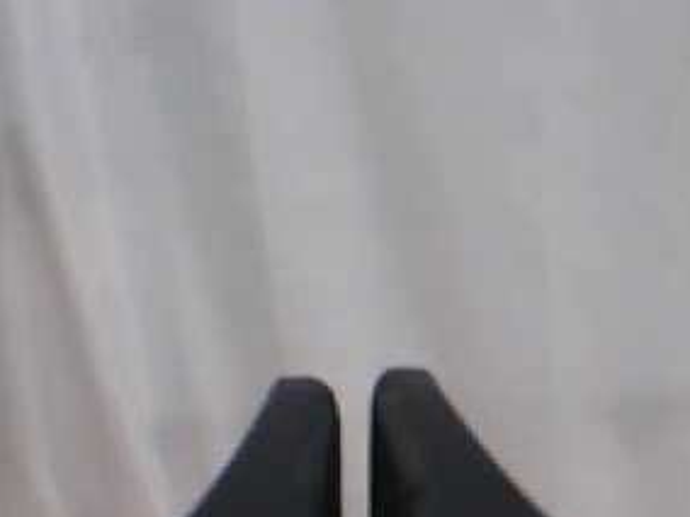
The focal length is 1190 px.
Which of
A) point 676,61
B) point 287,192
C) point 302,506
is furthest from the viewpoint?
point 287,192

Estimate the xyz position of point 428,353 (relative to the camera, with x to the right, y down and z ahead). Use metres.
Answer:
(0.056, 0.064, 0.815)

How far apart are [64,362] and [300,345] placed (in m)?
0.20

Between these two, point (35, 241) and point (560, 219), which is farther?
point (35, 241)

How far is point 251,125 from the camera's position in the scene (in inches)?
32.27

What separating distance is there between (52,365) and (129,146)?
0.20 metres

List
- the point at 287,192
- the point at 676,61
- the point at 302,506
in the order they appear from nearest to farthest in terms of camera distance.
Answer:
the point at 302,506, the point at 676,61, the point at 287,192

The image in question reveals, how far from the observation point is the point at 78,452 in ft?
3.14

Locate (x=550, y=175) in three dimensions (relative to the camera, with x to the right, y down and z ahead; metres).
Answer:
(0.127, -0.052, 0.747)

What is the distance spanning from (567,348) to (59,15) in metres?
0.43

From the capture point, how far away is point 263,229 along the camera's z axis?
0.84 meters

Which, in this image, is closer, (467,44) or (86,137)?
(467,44)

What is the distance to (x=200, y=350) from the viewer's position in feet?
2.92

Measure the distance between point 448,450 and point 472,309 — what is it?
698 millimetres

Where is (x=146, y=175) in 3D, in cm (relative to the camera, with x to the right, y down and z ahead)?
(-14.5, -6.0, 86.7)

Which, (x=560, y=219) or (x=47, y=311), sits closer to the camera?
(x=560, y=219)

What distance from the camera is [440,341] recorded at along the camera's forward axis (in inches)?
31.82

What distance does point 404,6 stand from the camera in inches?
29.65

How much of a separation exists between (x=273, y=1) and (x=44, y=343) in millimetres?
338

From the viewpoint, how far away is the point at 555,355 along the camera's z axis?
0.78 meters

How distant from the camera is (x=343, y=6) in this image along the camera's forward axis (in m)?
0.77

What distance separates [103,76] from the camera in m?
0.86

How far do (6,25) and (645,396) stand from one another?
515 mm
